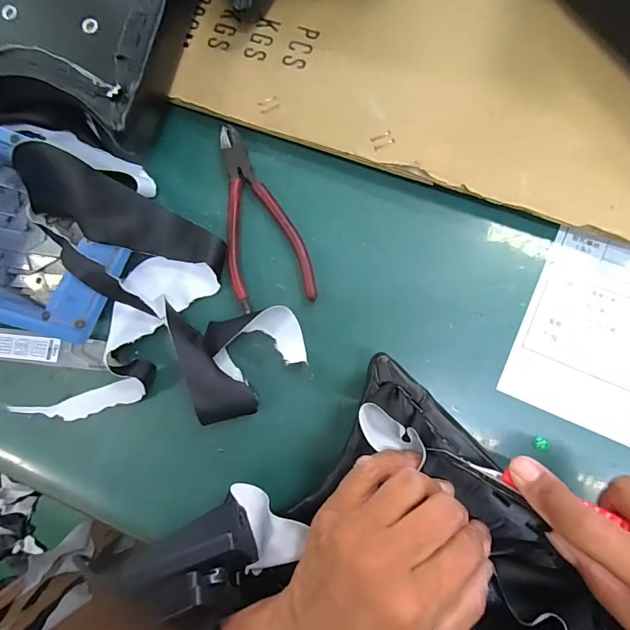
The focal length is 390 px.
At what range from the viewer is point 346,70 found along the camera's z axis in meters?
0.308

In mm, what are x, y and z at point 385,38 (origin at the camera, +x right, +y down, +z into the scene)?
(56, -219, 311)

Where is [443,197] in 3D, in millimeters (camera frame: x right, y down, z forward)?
(98, -89, 299)

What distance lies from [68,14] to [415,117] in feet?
0.891

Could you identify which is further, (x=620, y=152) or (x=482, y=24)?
(x=482, y=24)

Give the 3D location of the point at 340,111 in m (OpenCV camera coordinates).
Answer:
(0.020, -0.158, 0.305)

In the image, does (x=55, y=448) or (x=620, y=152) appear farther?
(x=55, y=448)

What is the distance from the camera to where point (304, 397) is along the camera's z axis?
28.6 cm

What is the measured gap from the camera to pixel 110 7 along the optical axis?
288mm

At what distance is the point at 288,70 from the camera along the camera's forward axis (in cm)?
31.5

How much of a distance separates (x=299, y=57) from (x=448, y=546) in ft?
1.147

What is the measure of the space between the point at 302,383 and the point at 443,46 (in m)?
0.279

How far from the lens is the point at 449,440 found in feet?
0.753

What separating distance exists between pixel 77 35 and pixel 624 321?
1.460ft

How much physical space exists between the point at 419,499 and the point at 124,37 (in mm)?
358

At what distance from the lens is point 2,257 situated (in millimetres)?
338

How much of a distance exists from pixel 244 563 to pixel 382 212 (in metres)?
0.253

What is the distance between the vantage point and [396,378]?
0.794 feet

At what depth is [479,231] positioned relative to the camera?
0.293 metres

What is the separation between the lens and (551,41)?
11.58 inches
